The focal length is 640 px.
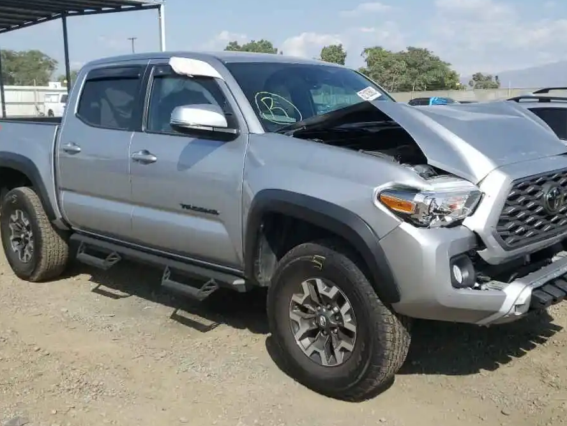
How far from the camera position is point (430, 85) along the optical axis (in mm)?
54654

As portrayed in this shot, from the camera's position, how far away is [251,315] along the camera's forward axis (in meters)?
5.02

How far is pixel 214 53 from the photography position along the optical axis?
14.9ft

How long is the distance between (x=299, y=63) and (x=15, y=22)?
860 inches

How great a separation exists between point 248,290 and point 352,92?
68.6 inches

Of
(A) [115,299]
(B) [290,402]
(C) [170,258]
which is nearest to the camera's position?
(B) [290,402]

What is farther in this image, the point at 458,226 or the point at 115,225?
the point at 115,225

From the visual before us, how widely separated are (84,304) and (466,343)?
3112mm

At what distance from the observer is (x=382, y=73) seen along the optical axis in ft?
179

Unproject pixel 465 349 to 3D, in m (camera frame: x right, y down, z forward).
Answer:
(1.22, 0.91, 4.20)

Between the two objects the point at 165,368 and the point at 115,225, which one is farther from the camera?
the point at 115,225

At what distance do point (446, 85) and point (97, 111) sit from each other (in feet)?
178

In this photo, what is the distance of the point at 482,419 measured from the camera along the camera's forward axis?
10.9 ft

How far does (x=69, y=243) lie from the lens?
5897mm

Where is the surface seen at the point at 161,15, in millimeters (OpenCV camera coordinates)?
(-3355, -5480, 18095)

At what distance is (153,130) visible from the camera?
4.63m

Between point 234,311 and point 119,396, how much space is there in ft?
4.81

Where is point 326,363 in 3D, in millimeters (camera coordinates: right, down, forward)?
(245, 851, 3606)

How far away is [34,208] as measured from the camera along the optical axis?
18.9ft

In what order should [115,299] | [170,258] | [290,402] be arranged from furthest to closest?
[115,299] > [170,258] > [290,402]

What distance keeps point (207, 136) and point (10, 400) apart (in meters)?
1.92

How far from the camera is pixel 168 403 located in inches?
144

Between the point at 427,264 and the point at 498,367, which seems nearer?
the point at 427,264
